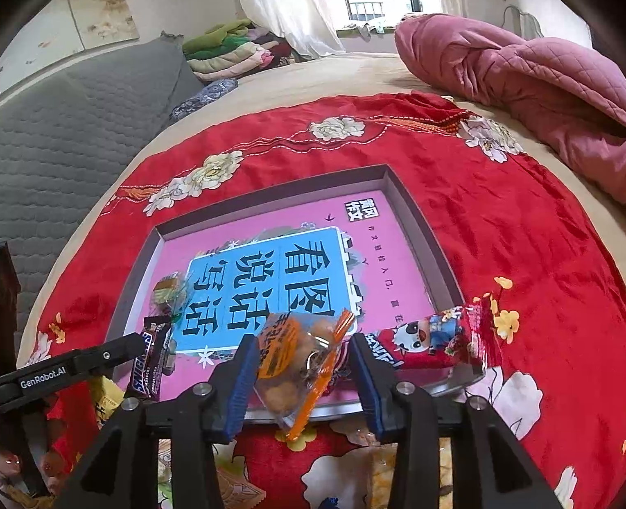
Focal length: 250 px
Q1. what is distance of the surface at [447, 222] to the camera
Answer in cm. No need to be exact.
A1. 21

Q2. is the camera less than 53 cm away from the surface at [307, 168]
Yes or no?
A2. Yes.

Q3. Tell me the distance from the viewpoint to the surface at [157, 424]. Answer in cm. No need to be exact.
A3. 5

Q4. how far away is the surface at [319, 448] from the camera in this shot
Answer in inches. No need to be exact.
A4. 5

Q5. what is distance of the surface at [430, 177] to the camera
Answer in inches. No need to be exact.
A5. 10

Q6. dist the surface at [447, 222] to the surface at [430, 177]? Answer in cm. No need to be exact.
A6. 7

